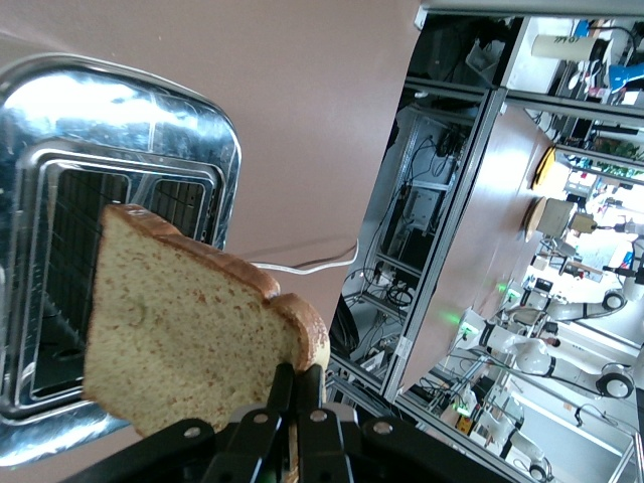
1. is the point at (368, 146) more distant from the lens than the bread @ (190, 332)
True or false?
True.
2. How far back from the lens is the point at (17, 118)? Use a full sentence.
The camera sees the point at (17, 118) at a depth of 172 mm.
3. Which is closer to the camera if you compare the point at (572, 67) and the point at (19, 158)? Use a full sentence.
Of the two, the point at (572, 67) and the point at (19, 158), the one nearest the camera is the point at (19, 158).
4. Of the point at (136, 310) and the point at (569, 45), is the latter farther from the camera? True or false?
True.
5. camera to the point at (295, 79) distance pls
Use a full sentence.
The point at (295, 79) appears at a camera distance of 522 mm.
6. What's the as-the-crow-flies distance from the bread @ (190, 332) to the point at (17, 118)? Use a full sentence.
A straight line from the bread @ (190, 332) to the point at (17, 118) would be 123 mm long.
